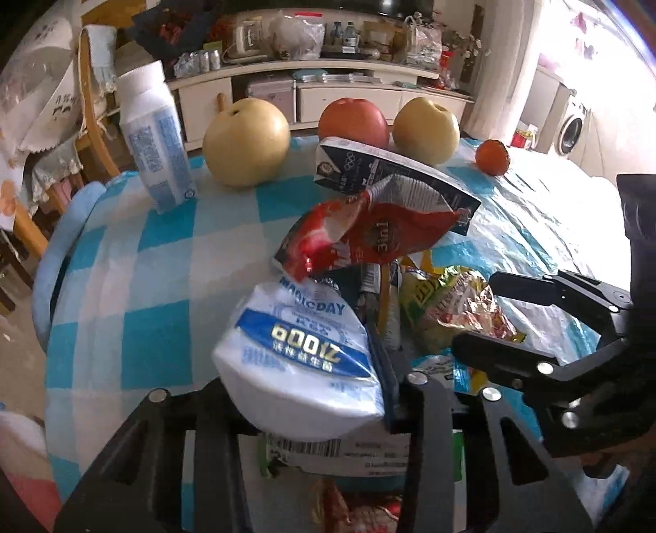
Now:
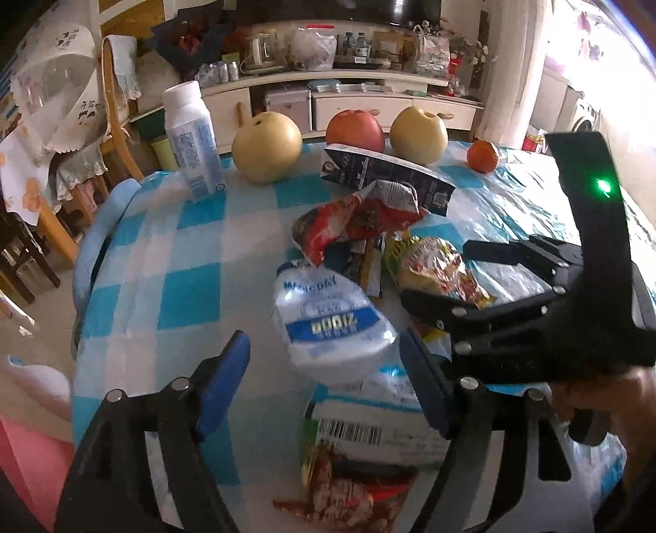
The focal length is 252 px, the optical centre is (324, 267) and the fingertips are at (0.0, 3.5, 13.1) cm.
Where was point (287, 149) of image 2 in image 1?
[272, 145]
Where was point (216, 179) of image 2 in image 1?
[184, 184]
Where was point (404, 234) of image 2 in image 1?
[429, 268]
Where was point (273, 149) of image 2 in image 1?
[255, 144]
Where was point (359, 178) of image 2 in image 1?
[365, 184]
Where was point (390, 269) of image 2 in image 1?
[410, 316]
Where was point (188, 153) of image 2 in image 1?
[147, 153]
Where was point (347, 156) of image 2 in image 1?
[351, 156]
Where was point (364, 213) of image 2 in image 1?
[374, 227]
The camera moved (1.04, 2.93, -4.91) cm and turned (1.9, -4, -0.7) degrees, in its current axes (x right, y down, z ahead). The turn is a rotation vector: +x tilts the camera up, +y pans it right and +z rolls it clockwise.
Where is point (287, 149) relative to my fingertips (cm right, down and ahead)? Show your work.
Same point in image 1: (272, 145)
Lens distortion: too large to triangulate
Depth by eye ≈ 24.1 cm
Right of the camera ≈ -3.8 cm
Down from the camera ≈ -12.3 cm
From the fingertips = (right, down, depth) - fingertips = (-3.8, -12.3, 24.1) - (0.0, 3.5, 13.1) = (-3.8, -15.8, 11.0) cm
Is that point where the fingertips would close? no
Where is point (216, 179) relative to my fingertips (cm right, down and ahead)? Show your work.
Same point in image 1: (184, 184)
Lens distortion: large, but it mostly cancels out here
Corrected for the turn = (184, 184) rotated by (-1.9, 4, 0.7) degrees = (208, 194)
Disparity in y = 194 - 179 = 15 px
Pixels from centre = 194 - 267 = -73 px
Depth = (focal length × move down - pixels from centre × move ahead) / disparity = (252 × 2.93 - (-73) × (-4.91)) / 15 = (738.36 - 358.43) / 15 = 379.93 / 15 = 25.3 cm
Right of the camera ≈ -12.1 cm
Down from the camera ≈ -10.0 cm
From the fingertips = (right, down, depth) - fingertips = (-12.1, -10.0, 25.3) - (0.0, 3.5, 13.1) = (-12.1, -13.5, 12.2) cm
Is that point where the fingertips would close? no
